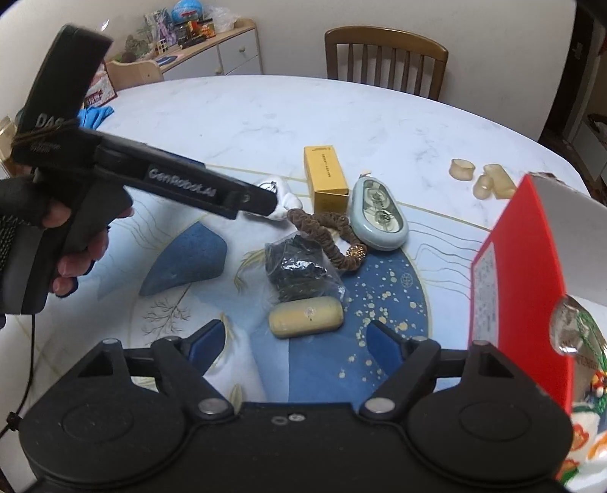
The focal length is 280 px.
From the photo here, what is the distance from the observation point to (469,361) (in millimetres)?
72

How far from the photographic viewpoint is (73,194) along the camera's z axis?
0.120 m

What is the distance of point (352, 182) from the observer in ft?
0.955

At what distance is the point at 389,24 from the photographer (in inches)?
29.40

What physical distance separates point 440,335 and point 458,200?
15.9cm

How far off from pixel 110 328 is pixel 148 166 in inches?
6.70

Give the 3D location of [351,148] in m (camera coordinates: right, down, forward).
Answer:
(0.067, -0.135, 0.325)

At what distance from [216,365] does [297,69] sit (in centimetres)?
125.1

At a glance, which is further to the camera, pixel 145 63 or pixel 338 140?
pixel 145 63

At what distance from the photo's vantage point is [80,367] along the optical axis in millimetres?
62

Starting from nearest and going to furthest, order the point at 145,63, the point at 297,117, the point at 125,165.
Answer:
the point at 125,165
the point at 297,117
the point at 145,63

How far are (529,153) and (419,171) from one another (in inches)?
9.89

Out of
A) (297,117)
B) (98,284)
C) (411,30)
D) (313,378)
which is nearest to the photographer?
(313,378)

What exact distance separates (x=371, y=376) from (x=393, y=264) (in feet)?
0.318

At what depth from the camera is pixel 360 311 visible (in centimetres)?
21.0

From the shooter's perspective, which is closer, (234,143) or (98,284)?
(98,284)

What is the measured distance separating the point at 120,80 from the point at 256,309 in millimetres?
863

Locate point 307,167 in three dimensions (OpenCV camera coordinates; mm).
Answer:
(10, -90, 269)

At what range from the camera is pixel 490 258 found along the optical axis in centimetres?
17.9

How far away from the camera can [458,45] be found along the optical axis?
700 millimetres

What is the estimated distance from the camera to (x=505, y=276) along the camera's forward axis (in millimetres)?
149

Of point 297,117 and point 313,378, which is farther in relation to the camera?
point 297,117

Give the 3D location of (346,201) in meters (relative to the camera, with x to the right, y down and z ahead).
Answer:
(0.043, -0.051, 0.243)
